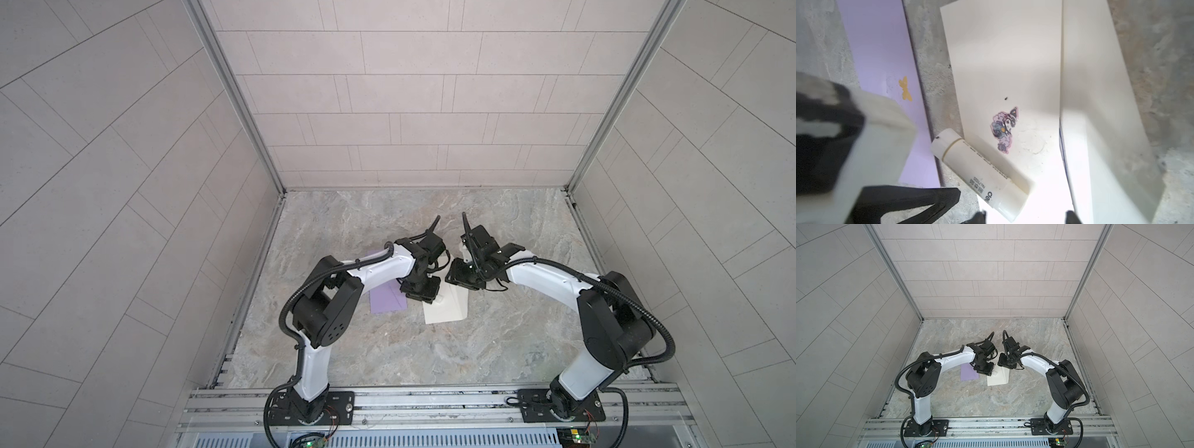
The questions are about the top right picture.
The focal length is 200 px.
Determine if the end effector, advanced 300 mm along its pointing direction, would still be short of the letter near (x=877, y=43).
No.
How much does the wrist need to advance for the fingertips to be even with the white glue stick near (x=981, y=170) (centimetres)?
Roughly 6.5 cm.
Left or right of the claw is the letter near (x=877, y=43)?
Left.
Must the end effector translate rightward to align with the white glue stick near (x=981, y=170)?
No.
